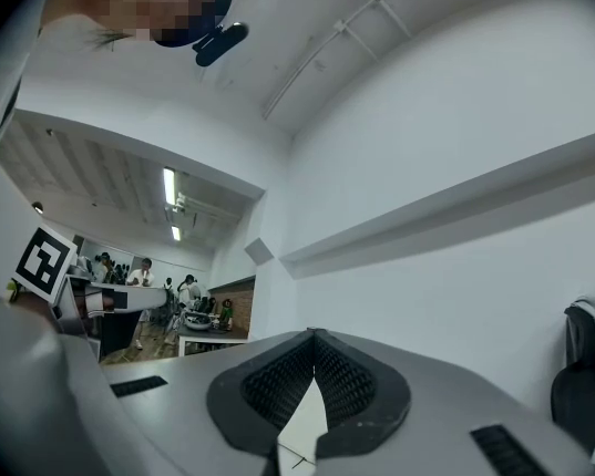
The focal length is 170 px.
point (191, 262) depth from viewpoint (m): 5.45
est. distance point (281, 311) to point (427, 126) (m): 1.41
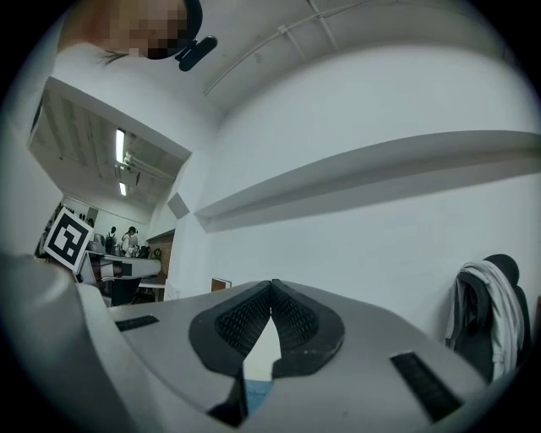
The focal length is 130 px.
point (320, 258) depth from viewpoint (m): 0.48
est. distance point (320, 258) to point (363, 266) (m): 0.17
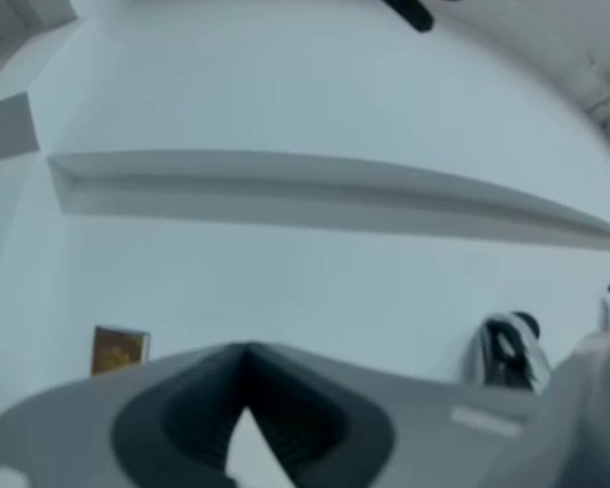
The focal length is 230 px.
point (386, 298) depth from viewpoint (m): 0.71
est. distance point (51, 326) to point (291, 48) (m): 1.31
